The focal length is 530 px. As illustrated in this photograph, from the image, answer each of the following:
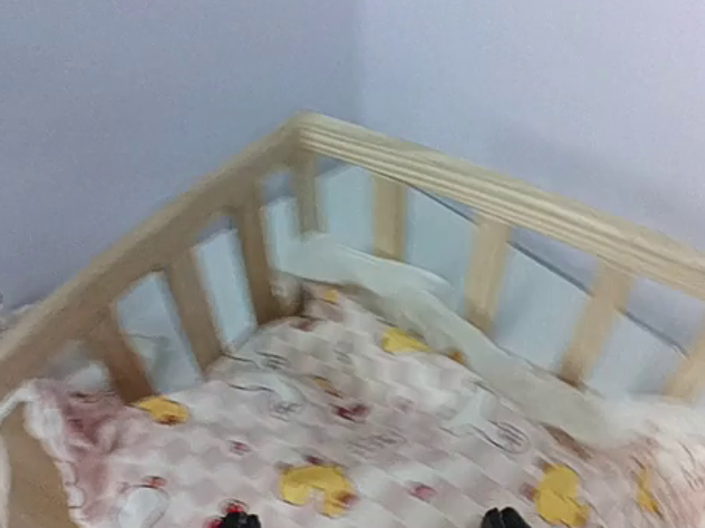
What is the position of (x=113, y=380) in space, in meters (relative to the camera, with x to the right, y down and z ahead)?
(-0.137, 0.066, 0.278)

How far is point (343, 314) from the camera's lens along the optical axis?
369mm

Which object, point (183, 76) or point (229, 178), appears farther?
point (183, 76)

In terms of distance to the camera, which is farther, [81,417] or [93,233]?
[93,233]

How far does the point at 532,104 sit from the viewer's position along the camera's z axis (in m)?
0.52

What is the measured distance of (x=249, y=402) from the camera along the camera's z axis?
30.1 centimetres

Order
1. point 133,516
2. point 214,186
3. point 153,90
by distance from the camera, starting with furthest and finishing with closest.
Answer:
point 153,90 > point 214,186 > point 133,516

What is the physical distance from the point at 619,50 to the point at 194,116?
47.8 centimetres

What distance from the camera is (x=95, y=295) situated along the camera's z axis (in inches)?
10.16

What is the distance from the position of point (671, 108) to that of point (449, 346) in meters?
0.31

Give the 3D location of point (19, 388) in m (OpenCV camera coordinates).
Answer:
(-0.173, 0.064, 0.234)

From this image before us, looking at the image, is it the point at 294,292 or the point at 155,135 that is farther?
the point at 155,135

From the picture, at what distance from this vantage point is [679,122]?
409mm

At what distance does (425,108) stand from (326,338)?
15.06 inches

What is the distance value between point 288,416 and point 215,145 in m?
0.45

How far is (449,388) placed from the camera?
31.8 centimetres

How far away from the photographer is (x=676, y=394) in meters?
0.33

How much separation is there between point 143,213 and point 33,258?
0.501ft

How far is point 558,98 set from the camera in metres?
0.49

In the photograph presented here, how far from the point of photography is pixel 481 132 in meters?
0.59

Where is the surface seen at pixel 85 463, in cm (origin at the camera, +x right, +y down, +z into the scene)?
(-14.2, 10.5, 24.4)

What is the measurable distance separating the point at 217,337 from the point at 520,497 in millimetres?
205

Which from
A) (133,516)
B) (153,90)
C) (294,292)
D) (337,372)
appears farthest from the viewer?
(153,90)
